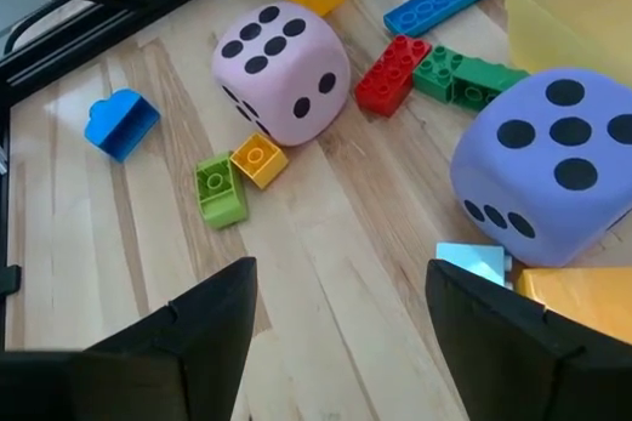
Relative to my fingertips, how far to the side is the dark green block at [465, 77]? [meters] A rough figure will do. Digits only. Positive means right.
+0.10
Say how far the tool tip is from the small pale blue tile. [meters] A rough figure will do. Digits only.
0.16
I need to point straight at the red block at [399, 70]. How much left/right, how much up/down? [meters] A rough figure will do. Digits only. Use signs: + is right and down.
(+0.06, -0.05)
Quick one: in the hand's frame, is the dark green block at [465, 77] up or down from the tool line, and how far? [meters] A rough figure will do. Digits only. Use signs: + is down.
-0.04
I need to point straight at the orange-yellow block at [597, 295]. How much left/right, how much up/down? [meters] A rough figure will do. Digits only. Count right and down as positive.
(+0.13, +0.05)
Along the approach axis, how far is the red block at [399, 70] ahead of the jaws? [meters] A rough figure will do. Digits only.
0.23
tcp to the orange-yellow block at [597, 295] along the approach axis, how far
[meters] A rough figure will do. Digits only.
0.07
